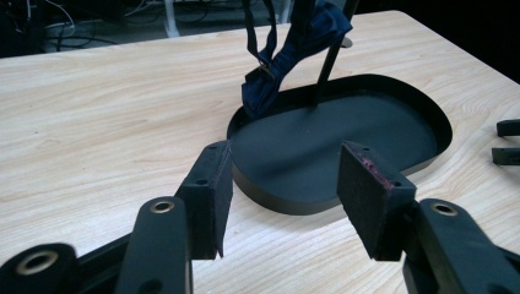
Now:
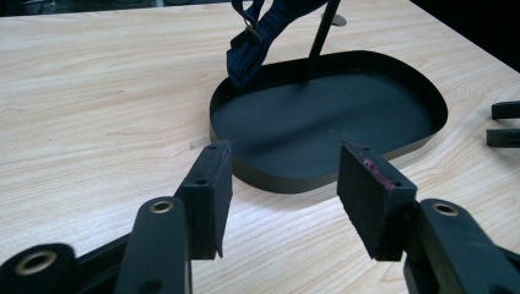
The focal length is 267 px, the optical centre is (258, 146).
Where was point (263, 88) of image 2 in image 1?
[274, 113]
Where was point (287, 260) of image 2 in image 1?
[301, 279]
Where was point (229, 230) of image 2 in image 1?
[248, 251]
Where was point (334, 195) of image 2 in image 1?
[344, 216]
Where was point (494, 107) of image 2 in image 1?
[499, 125]
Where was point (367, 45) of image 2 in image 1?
[373, 66]
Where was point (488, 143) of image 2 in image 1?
[494, 161]
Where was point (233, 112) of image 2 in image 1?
[247, 137]
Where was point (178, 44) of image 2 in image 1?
[194, 73]
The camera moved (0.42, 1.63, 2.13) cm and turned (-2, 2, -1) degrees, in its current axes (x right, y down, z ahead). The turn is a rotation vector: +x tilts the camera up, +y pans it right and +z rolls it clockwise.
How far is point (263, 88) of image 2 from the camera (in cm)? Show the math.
In image 1: (274, 113)
Lens distortion: small
With the camera's turn undone = (274, 113) rotated by (2, -2, 1) degrees = (265, 104)
Disparity in y = 104 - 88 = 16 px
Pixels from centre = 104 - 146 = -42 px
Depth = (focal length * move down - pixels from centre * move ahead) / disparity = (267 * 1.63 - (-42) * 2.13) / 16 = (435.21 - (-89.46)) / 16 = 524.67 / 16 = 32.8 cm
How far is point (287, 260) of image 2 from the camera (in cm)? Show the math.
In image 1: (301, 279)
Lens distortion: small
With the camera's turn undone = (301, 279) rotated by (2, -2, 1) degrees = (289, 268)
Disparity in y = 268 - 260 = 8 px, too small to triangulate
Depth by eye ≈ 21.3 cm
